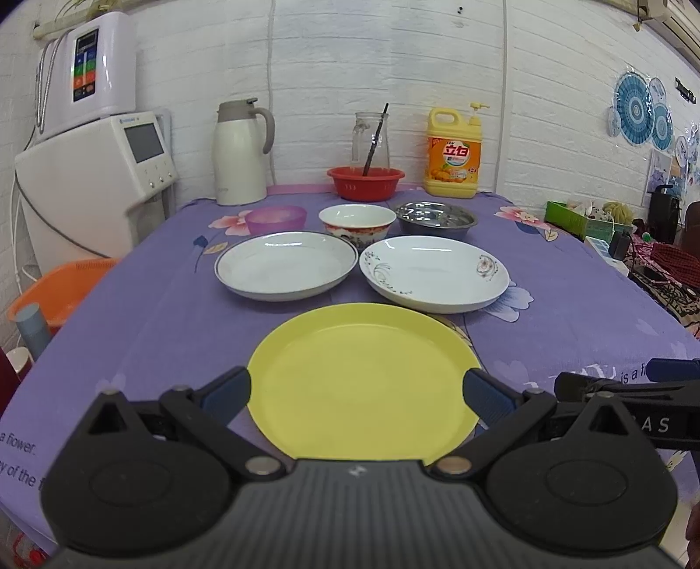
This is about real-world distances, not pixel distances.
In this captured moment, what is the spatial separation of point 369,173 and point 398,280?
0.434 metres

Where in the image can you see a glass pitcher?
[371, 140]

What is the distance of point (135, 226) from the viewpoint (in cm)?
64.1

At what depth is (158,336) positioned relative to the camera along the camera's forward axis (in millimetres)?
287

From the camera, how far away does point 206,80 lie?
664mm

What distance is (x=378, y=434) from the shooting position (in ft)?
0.686

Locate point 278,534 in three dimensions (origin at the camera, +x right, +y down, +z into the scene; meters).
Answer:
(-0.013, 0.039, 0.041)

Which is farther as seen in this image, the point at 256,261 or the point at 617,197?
the point at 617,197

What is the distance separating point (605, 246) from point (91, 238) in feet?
4.426

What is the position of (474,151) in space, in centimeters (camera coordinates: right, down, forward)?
(29.1, -35.8, 74.7)

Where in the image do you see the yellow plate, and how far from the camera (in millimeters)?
(362, 389), 246 millimeters

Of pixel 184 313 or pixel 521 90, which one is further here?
pixel 521 90

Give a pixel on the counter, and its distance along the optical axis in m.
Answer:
[568,315], 0.335 m

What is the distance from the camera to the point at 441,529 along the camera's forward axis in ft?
0.138

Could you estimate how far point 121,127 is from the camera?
1.662ft

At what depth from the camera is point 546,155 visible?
87.8 centimetres

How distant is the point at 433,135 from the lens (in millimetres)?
741

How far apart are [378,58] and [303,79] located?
0.205 metres

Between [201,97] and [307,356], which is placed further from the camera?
[201,97]

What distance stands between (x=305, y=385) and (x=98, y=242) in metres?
0.724
